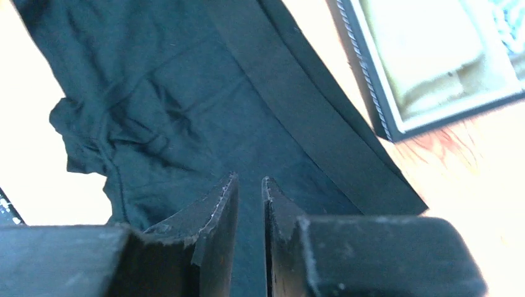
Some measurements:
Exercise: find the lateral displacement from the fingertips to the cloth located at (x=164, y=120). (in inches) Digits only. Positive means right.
-3.0
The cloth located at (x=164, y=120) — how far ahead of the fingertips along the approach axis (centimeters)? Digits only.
7.9
